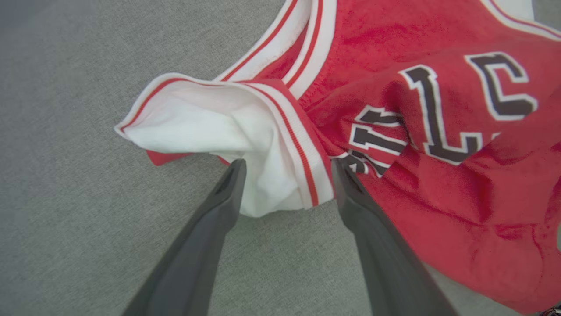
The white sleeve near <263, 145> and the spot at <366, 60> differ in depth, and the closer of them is the white sleeve near <263, 145>.
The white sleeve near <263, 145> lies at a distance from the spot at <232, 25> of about 11.3cm.
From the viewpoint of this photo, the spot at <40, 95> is 15.8cm away.
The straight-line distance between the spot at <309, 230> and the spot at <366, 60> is 12.8cm.
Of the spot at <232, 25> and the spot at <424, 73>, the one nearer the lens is the spot at <424, 73>.
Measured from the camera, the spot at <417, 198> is 14.8cm away.
